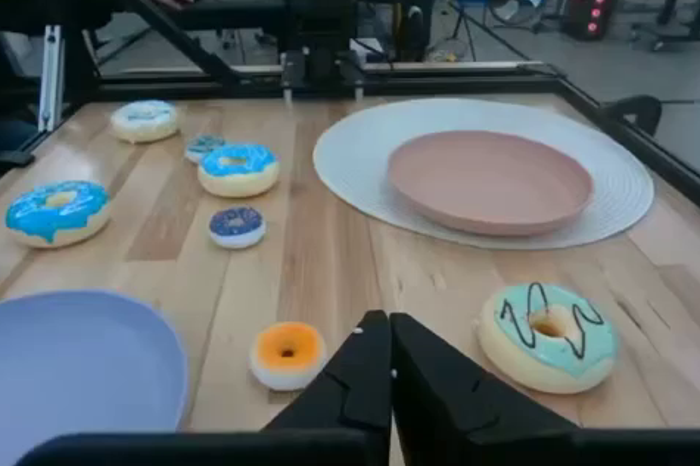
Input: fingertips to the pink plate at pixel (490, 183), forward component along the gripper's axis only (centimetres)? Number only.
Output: 37.9
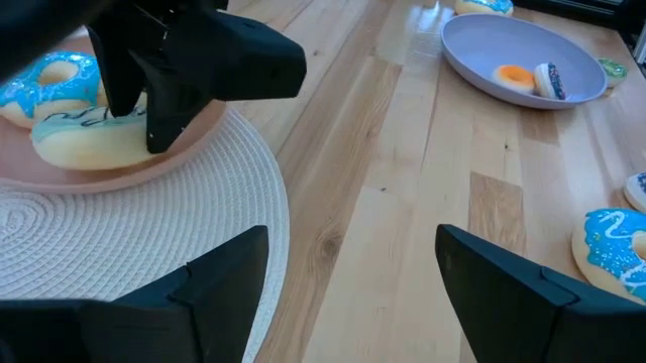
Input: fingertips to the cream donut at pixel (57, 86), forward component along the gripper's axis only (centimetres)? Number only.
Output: 13.6
